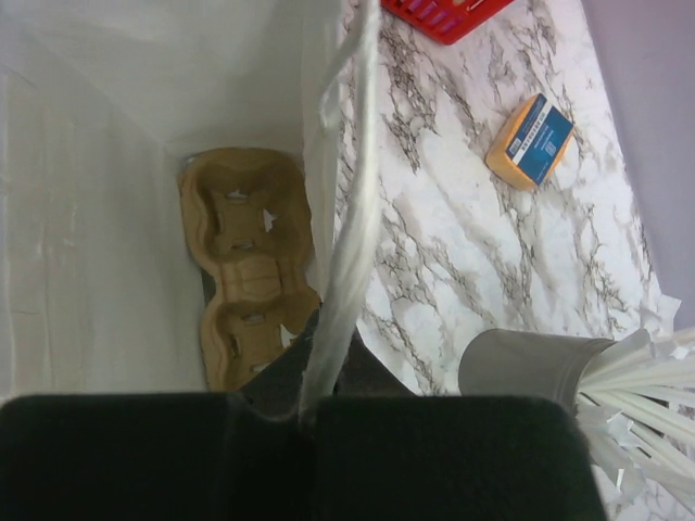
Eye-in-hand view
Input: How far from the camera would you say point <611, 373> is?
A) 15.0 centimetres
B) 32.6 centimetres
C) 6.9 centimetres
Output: B
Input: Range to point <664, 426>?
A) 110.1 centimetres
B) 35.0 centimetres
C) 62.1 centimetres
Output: B
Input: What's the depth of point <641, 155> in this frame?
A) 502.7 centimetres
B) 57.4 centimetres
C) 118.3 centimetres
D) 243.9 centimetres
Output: B
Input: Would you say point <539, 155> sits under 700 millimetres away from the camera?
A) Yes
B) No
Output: A
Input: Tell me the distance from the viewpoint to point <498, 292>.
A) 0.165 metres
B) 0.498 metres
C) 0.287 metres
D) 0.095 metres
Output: B
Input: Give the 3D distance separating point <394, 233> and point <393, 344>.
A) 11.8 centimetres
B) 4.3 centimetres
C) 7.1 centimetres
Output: A
